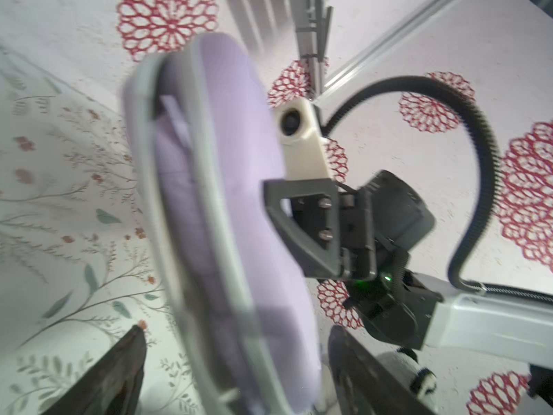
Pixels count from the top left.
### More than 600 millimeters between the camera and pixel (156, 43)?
No

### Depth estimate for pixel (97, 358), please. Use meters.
0.158

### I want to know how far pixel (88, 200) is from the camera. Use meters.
0.218

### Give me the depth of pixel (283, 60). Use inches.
22.2

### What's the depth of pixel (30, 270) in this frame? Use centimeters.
14.3

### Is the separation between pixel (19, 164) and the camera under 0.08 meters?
No

